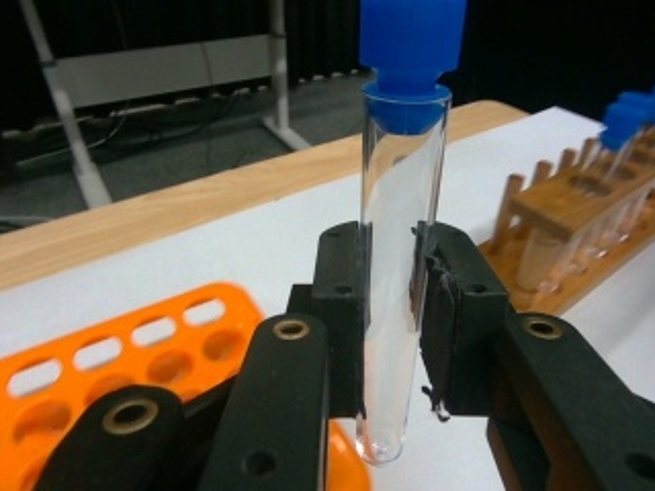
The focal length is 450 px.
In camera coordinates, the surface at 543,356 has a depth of 63 millimeters.
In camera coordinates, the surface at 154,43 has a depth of 1803 millimeters.
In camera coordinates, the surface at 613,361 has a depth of 244 millimeters.
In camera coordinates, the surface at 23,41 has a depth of 1704 millimeters.
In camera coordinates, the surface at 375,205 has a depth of 68 millimeters.
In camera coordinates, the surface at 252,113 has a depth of 2063 millimeters.
